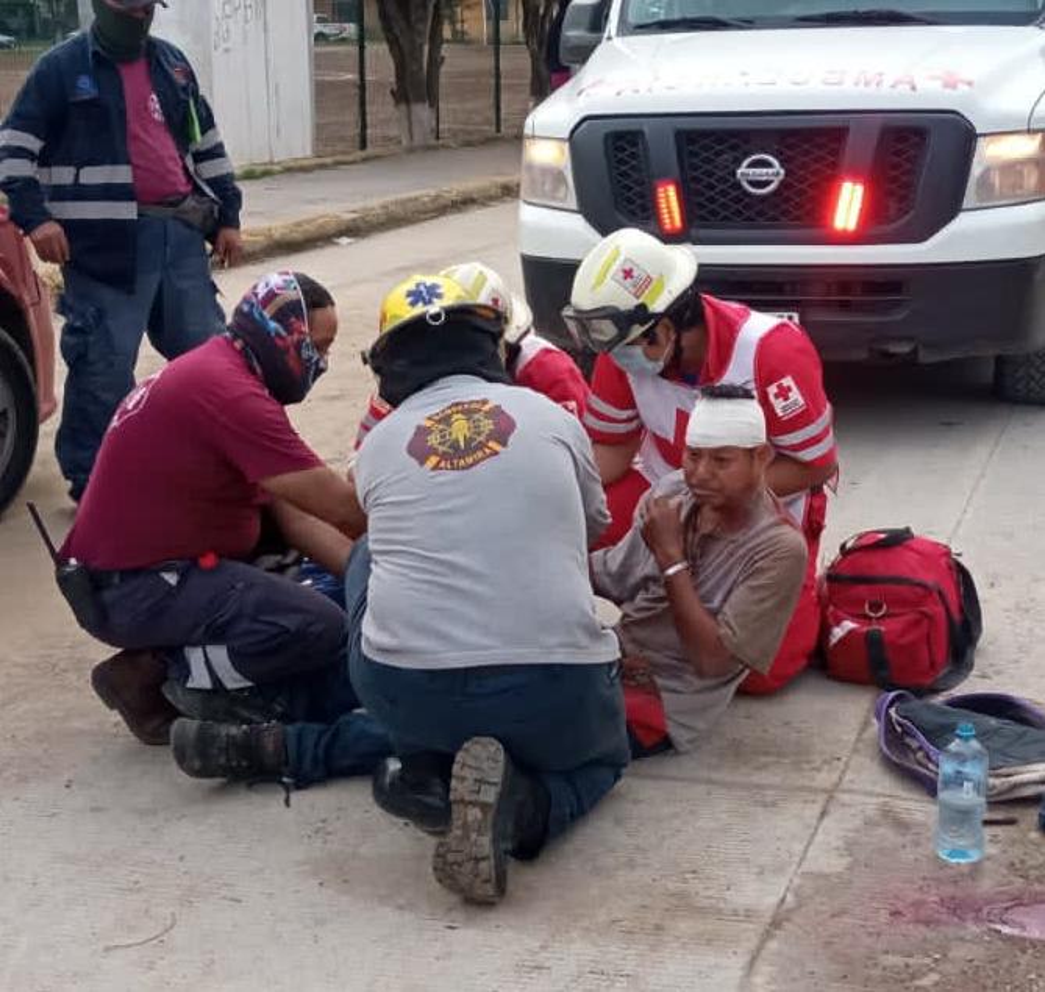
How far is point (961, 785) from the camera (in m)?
3.764
